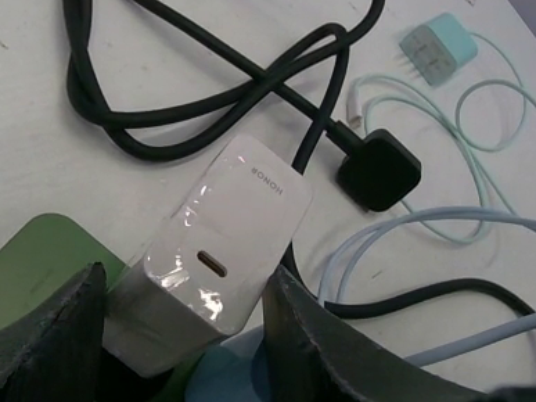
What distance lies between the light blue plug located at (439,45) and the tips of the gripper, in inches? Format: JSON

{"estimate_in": 12.2}

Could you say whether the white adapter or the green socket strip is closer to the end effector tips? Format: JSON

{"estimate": "white adapter"}

